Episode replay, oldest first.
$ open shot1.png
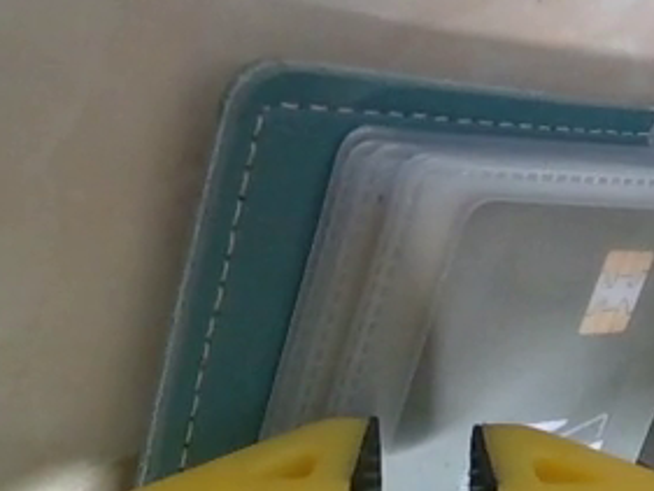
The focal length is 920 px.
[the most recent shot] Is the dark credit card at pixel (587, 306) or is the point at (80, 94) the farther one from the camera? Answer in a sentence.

The dark credit card at pixel (587, 306) is deeper.

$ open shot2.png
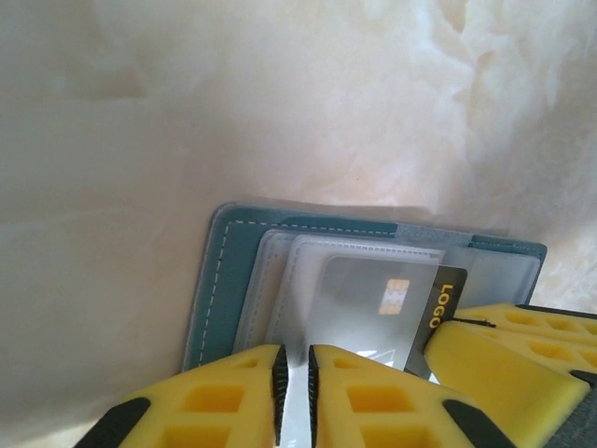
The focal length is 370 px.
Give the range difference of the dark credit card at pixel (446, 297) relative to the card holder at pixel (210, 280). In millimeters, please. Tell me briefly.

By about 35 mm.

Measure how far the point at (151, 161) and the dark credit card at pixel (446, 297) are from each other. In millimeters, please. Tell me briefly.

Estimated: 98 mm.

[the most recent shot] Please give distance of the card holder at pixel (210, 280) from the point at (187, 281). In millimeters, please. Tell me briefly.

Roughly 5 mm.

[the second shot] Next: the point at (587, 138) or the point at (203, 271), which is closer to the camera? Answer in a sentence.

That would be the point at (203, 271).

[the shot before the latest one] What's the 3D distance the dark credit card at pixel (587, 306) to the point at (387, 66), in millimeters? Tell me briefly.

About 37 mm, straight-line.

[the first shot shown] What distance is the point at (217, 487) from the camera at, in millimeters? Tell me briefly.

78 mm from the camera.

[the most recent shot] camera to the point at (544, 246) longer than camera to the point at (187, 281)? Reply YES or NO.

YES.

